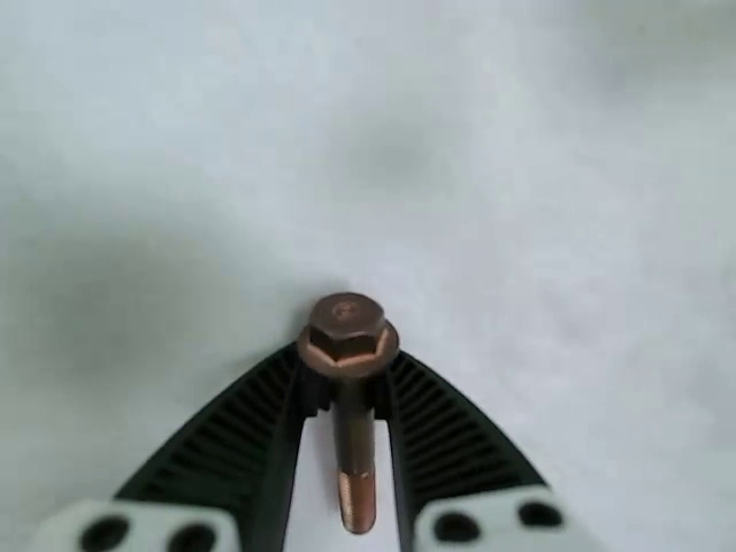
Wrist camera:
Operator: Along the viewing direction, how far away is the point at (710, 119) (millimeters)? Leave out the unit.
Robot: 99
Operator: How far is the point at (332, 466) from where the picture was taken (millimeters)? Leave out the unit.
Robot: 141
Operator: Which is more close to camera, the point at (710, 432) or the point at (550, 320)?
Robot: point at (550, 320)
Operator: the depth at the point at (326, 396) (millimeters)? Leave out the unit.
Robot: 117
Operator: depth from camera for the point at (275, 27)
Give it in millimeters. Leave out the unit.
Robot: 87
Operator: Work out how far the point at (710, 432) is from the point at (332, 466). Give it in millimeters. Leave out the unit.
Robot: 103
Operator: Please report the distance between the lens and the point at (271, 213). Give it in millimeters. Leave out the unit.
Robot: 103
